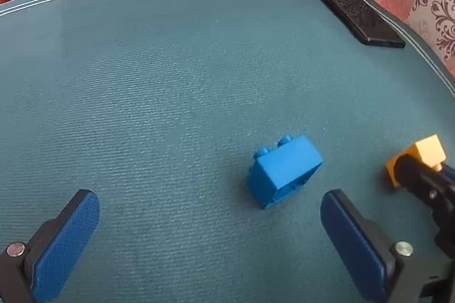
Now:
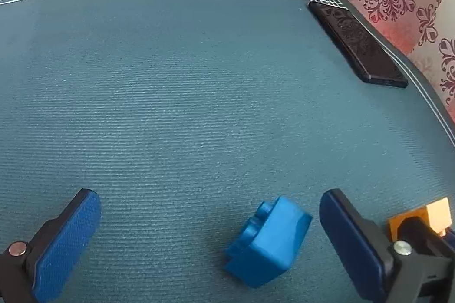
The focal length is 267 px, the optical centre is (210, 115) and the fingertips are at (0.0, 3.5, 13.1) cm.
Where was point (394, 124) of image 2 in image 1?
[396, 80]
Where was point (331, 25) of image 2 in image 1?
[331, 0]
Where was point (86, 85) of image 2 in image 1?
[108, 71]
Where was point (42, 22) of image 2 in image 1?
[66, 20]
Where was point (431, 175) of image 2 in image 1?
[433, 122]
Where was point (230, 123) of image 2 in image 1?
[244, 88]
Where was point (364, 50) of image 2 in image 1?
[366, 22]
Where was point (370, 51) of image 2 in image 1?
[372, 21]
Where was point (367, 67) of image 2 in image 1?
[366, 31]
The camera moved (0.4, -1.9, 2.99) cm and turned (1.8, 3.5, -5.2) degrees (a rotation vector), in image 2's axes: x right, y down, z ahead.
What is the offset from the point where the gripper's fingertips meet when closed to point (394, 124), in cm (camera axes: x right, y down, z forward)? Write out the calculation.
Same point in image 1: (396, 80)
Lens distortion: too large to triangulate
Estimated depth ≈ 20.1 cm
Right of the camera ≈ 16.8 cm
Down from the camera ≈ 0.8 cm
Offset = (right, down, depth) − fingertips = (16.8, 0.8, 20.1) − (0.0, 3.5, 13.1) = (16.8, -2.7, 7.0) cm
Would the fingertips close on that exact spot? no
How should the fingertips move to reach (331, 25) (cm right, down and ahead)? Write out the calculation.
Same point in image 1: (331, 0)
Lens distortion: too large to triangulate
Estimated depth ≈ 29.1 cm
Right of the camera ≈ 14.9 cm
Down from the camera ≈ -11.0 cm
Offset = (right, down, depth) − fingertips = (14.9, -11.0, 29.1) − (0.0, 3.5, 13.1) = (14.9, -14.5, 16.0) cm
Would the fingertips close on that exact spot? no
